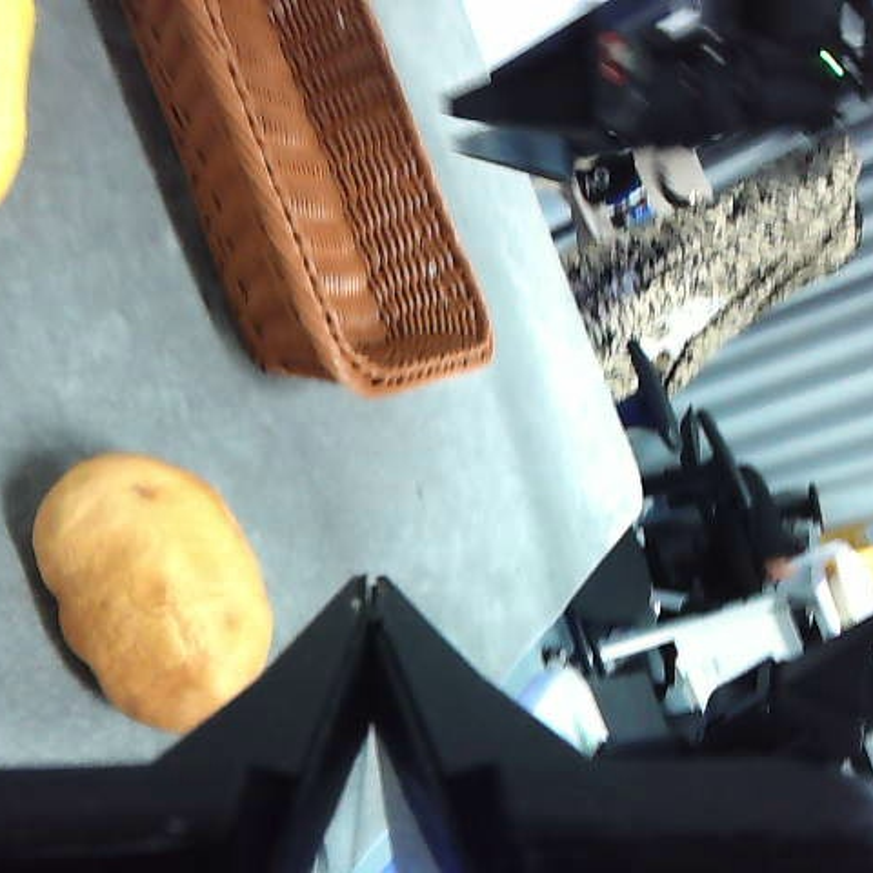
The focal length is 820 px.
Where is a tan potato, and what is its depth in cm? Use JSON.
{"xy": [146, 562], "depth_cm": 24.2}
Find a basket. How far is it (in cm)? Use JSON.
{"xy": [348, 280], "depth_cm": 48.8}
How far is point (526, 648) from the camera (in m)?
0.536
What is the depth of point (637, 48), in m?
0.350
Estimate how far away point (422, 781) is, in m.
0.082
